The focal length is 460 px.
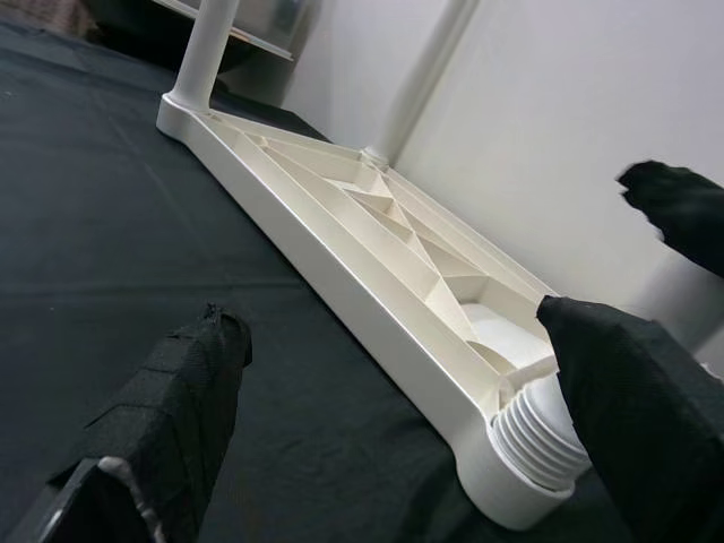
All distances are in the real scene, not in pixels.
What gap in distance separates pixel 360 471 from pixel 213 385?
19.9cm

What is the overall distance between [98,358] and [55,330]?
27mm

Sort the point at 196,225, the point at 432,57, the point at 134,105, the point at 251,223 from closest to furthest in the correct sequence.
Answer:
the point at 196,225
the point at 251,223
the point at 134,105
the point at 432,57

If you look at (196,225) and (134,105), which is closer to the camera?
(196,225)

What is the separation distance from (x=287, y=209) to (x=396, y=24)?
576 mm

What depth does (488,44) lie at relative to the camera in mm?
727

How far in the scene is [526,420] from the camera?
257 mm

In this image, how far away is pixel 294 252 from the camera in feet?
1.36

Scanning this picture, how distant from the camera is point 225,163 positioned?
0.48 meters

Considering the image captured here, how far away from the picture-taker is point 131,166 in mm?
422

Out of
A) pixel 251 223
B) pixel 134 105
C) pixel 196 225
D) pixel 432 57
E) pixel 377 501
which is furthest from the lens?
pixel 432 57

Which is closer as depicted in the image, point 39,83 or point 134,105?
point 39,83

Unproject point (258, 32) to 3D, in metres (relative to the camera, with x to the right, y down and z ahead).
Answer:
(-0.212, -0.462, 0.876)

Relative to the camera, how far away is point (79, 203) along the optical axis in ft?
1.10

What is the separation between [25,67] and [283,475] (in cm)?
52.7

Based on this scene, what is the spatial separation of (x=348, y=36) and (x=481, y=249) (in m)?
0.54

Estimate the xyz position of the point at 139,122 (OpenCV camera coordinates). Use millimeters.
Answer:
(-259, -170, 517)

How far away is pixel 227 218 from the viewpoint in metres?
0.43

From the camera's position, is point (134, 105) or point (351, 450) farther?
point (134, 105)

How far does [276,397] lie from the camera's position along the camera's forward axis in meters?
0.27

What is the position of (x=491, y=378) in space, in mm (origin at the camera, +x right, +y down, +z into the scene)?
(86, 74, 324)

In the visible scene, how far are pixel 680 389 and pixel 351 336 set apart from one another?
1.014ft

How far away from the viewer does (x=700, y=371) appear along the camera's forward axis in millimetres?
70
